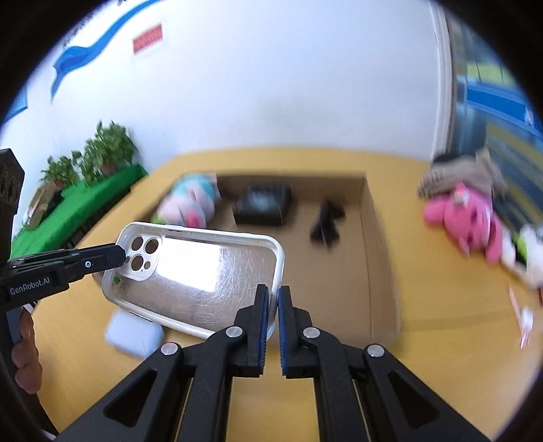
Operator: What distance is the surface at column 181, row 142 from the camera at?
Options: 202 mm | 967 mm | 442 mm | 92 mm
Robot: 967 mm
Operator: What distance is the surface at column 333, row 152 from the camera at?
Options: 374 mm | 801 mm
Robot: 801 mm
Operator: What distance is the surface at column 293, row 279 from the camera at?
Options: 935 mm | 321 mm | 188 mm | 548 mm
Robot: 321 mm
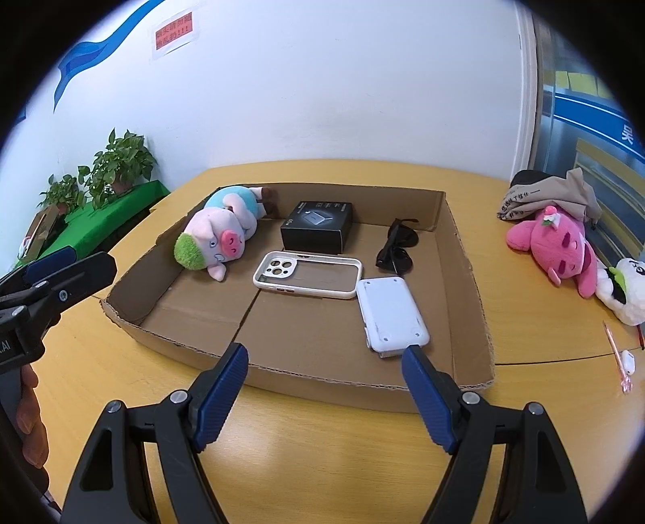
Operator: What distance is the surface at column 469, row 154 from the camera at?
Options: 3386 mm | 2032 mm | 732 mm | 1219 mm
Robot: 732 mm
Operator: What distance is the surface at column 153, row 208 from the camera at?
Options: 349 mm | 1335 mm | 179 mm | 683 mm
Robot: 683 mm
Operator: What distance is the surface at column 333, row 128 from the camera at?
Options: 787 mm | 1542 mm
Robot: 787 mm
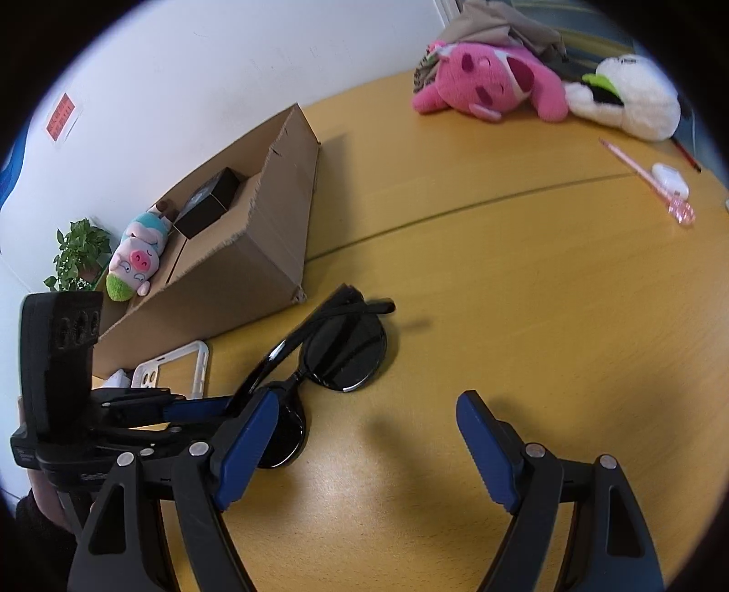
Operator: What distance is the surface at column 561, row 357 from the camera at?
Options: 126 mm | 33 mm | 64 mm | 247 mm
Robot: 126 mm
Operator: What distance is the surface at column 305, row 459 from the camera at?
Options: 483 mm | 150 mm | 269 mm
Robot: 150 mm
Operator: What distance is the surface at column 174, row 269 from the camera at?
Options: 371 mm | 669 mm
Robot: 371 mm
